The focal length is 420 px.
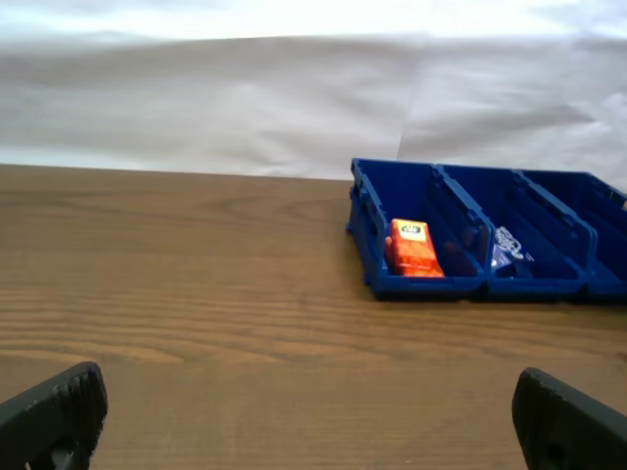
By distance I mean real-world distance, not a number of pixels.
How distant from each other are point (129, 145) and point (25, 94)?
139 millimetres

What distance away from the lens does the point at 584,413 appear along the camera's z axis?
71mm

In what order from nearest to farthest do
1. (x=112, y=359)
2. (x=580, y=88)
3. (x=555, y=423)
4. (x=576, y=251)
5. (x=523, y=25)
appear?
(x=555, y=423), (x=112, y=359), (x=576, y=251), (x=523, y=25), (x=580, y=88)

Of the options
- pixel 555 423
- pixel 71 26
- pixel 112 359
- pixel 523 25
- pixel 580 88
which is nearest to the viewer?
pixel 555 423

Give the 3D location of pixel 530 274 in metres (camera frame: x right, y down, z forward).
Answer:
(0.225, 0.041, 0.444)

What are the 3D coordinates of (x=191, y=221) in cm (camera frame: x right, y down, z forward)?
(-14.3, -1.6, 49.0)

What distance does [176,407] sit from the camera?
27.8 centimetres

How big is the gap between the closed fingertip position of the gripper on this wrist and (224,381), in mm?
225

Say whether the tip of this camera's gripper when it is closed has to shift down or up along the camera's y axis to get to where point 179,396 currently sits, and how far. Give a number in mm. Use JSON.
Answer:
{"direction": "down", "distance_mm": 75}

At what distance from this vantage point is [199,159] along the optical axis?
0.601 m

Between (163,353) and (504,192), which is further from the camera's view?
(504,192)

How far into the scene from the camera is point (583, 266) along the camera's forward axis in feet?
1.306

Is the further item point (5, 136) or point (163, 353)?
point (5, 136)

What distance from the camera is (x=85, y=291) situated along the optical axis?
14.42 inches

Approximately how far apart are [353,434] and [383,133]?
17.07 inches

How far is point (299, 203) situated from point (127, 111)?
261 millimetres

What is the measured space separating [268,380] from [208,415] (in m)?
0.049

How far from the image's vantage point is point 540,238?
44.8cm

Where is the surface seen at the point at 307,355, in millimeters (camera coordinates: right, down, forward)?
(-5, 95, 332)

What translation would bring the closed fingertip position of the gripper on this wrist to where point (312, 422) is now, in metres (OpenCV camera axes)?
(0.002, 0.089, 0.184)

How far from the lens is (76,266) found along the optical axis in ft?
1.293

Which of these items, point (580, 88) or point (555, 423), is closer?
point (555, 423)

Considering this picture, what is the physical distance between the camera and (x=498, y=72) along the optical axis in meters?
0.574

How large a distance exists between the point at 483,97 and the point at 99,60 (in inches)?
20.00

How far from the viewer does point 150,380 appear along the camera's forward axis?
29.4cm

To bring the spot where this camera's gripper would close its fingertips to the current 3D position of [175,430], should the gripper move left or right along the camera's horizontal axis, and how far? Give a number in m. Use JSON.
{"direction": "left", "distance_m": 0.085}

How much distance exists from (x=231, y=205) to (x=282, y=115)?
0.480 feet
